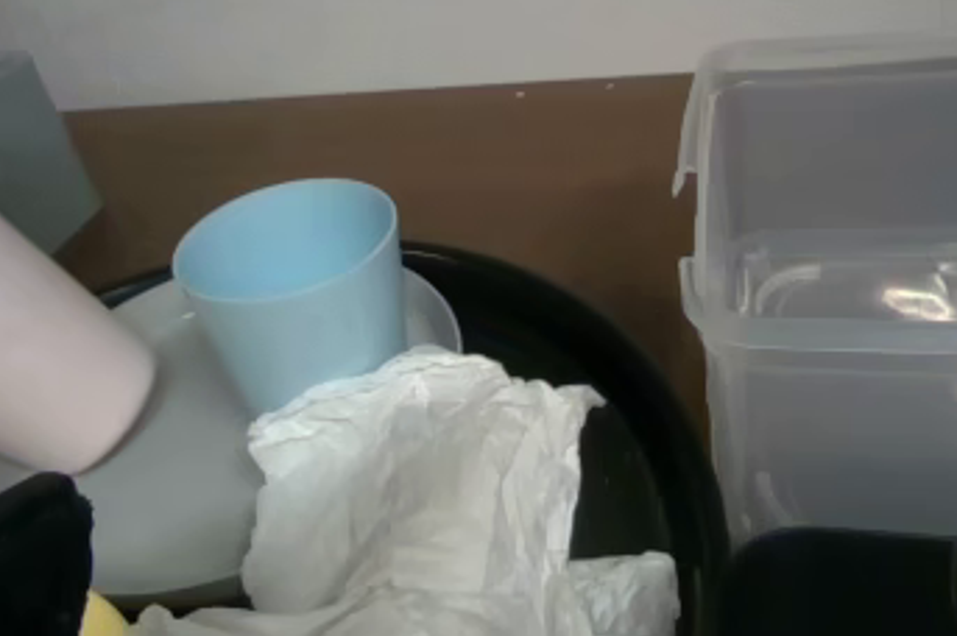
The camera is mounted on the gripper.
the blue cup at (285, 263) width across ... 7 cm.
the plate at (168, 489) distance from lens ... 34 cm.
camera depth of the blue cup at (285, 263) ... 35 cm.
